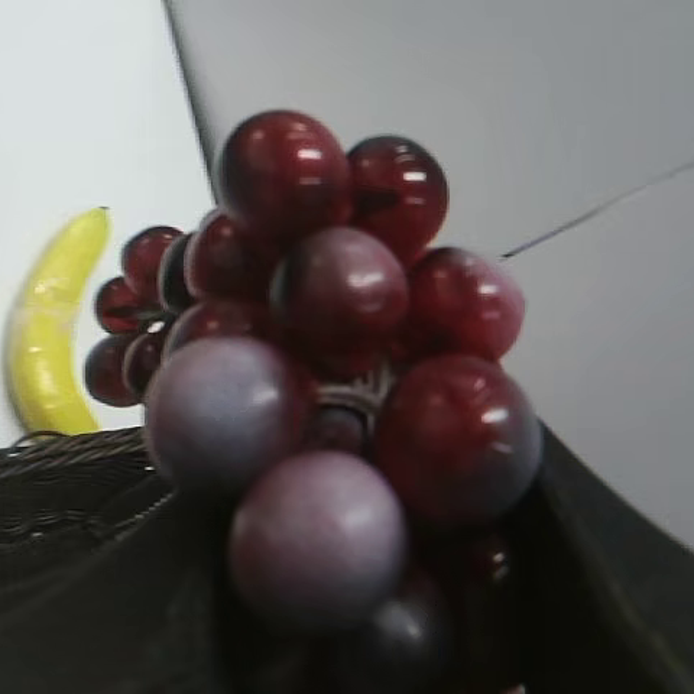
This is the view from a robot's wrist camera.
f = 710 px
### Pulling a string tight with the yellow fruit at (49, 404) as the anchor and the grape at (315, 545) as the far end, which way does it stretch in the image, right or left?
Right

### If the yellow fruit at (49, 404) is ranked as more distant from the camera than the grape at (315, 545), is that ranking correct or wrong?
Correct

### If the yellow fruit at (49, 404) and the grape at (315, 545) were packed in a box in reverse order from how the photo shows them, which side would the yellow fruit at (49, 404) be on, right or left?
Right

